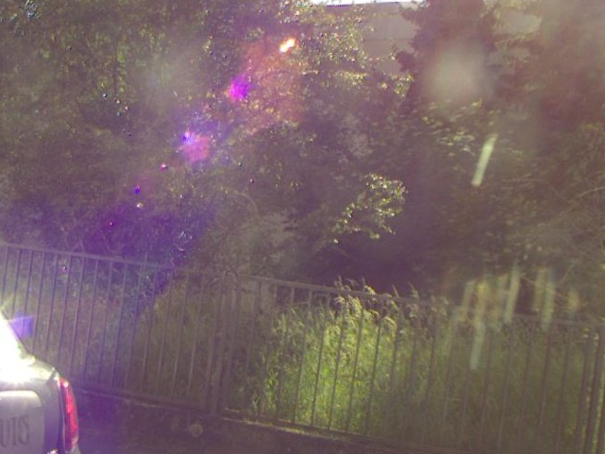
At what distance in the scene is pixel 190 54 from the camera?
10034mm

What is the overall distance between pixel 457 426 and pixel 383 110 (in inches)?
168

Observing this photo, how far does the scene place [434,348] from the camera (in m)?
8.43

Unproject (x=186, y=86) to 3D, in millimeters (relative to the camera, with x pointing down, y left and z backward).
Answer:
(-1435, 1232, -9923)

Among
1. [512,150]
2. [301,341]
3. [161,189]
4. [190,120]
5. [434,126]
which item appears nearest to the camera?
[301,341]

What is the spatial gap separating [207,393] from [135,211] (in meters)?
2.85

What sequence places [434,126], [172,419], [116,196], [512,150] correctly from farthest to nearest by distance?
[434,126] → [512,150] → [116,196] → [172,419]

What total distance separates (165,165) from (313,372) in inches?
128

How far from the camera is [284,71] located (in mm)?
10966

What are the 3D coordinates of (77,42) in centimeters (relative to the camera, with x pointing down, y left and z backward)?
(-214, 268, -1097)

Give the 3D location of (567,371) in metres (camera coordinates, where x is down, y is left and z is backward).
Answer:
(1.20, -2.18, -8.69)

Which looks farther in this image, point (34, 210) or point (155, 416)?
point (34, 210)

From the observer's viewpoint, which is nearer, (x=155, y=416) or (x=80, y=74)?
(x=155, y=416)

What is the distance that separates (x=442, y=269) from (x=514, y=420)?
7948 mm

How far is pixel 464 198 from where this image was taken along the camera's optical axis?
15700 mm

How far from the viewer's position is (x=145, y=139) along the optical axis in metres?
10.3

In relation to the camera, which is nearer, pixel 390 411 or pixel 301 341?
pixel 390 411

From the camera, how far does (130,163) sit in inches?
384

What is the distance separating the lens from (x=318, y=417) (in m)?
7.33

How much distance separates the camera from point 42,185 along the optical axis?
10111 mm

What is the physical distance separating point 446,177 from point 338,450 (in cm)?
989

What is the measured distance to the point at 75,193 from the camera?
10.4 metres

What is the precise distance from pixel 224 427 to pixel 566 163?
998 cm
